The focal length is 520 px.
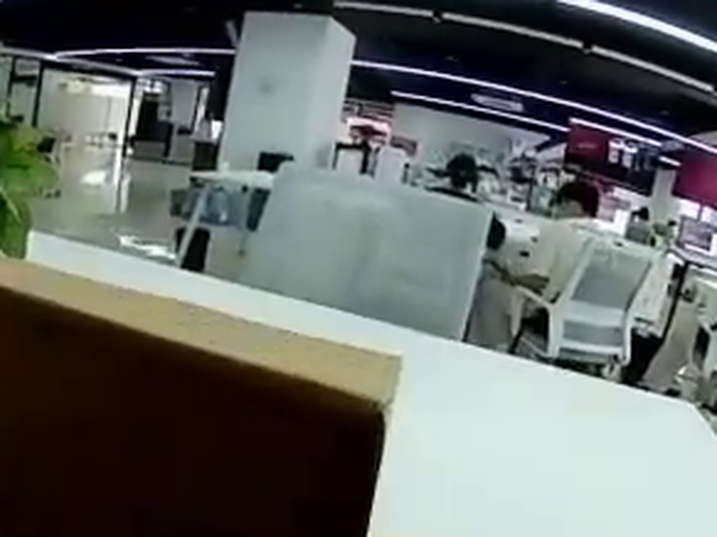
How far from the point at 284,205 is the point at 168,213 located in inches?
159.37

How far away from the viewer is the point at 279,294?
3.375 feet

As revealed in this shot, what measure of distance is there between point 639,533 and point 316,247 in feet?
2.54

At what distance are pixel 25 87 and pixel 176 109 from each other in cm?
199.3

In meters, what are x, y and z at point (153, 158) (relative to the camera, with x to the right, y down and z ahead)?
(-2.160, -1.201, 5.166)

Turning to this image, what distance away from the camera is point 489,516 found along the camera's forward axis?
43.8 centimetres

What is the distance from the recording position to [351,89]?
5.38m

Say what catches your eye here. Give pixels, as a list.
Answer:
- raised lid (72, 474)

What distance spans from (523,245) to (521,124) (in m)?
3.09

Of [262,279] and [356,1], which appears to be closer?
[262,279]

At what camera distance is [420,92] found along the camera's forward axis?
531.1cm

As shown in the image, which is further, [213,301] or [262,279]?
[262,279]

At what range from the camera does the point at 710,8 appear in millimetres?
2780

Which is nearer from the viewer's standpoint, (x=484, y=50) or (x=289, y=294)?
(x=289, y=294)

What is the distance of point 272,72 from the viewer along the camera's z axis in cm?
487.8

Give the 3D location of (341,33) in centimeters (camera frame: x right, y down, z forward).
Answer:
(-15.1, -243.5, 497.9)

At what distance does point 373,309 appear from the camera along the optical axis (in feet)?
3.23

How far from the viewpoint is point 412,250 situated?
0.99 meters
